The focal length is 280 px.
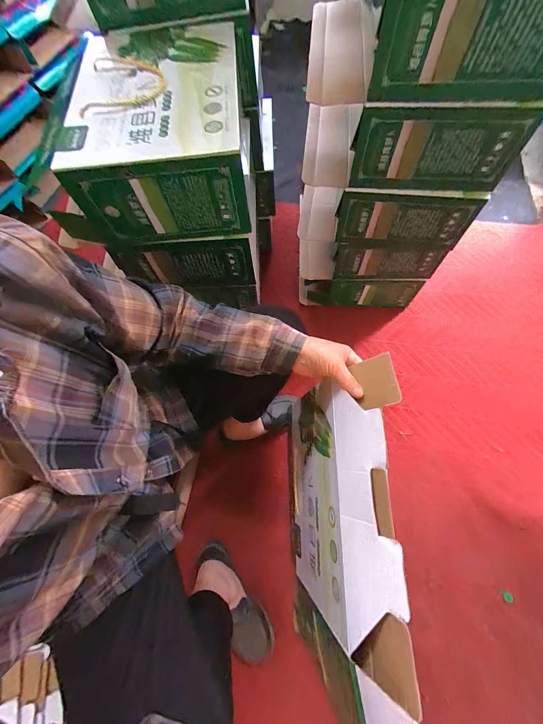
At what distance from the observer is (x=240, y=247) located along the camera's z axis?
53.6 centimetres

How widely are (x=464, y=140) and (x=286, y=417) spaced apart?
672 mm

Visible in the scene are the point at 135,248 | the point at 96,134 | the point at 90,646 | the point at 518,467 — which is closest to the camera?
the point at 90,646

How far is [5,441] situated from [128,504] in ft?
0.76

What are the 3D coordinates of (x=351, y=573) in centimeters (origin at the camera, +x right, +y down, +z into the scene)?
(10.0, 26.5, 35.4)

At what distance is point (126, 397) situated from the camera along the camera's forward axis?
30.9 cm

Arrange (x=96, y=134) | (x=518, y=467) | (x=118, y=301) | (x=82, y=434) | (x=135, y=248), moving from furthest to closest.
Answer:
(x=518, y=467) > (x=135, y=248) > (x=96, y=134) > (x=118, y=301) > (x=82, y=434)

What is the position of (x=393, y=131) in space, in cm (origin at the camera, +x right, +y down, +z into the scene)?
(20.1, -38.0, 46.5)

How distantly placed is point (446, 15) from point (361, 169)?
19.9cm

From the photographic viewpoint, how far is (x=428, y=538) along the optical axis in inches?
27.91

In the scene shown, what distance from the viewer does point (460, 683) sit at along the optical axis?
0.61m

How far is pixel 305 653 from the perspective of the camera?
2.039 feet

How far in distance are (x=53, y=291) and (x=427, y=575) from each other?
2.995 ft

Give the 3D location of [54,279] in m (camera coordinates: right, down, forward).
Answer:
(-0.164, -0.063, 0.214)

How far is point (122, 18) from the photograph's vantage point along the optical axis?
0.52m

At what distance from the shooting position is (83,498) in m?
0.23

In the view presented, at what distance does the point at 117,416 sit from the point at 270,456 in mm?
549

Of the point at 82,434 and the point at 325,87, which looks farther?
the point at 325,87

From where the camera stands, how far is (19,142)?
3.519 feet

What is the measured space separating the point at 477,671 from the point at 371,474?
27.35 inches

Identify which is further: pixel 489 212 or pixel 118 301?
pixel 489 212

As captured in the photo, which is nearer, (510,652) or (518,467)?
(510,652)

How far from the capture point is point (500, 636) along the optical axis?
63.5 centimetres
